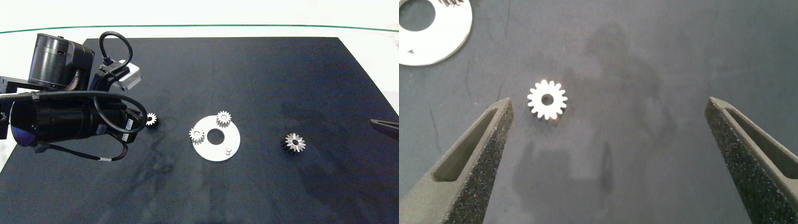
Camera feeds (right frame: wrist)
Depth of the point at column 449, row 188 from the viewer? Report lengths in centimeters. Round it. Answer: 7 centimeters
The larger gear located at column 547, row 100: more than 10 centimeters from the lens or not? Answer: yes
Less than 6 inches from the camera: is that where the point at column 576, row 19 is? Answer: no
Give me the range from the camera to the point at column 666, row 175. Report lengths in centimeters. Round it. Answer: 35 centimeters
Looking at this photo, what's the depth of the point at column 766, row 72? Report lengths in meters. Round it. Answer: 0.41 meters
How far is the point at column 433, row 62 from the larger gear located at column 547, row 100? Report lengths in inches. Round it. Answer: 6 inches
